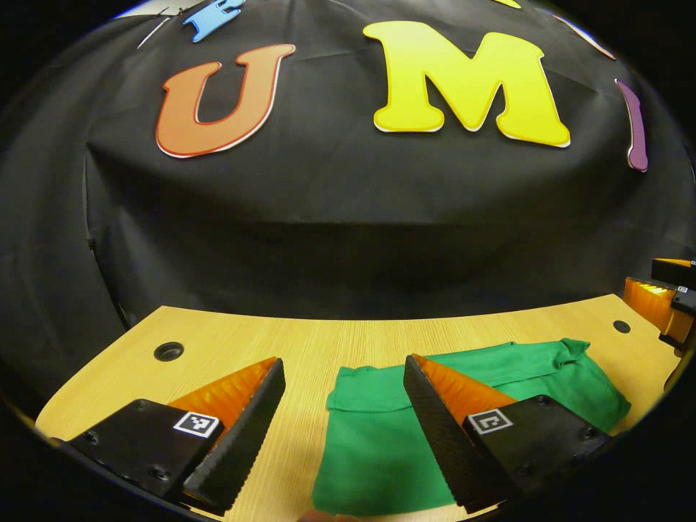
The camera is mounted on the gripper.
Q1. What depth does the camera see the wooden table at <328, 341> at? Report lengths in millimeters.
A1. 324mm

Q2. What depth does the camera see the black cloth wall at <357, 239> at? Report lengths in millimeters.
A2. 388mm

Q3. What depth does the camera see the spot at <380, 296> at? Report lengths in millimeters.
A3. 427mm

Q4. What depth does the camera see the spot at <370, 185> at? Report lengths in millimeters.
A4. 349mm

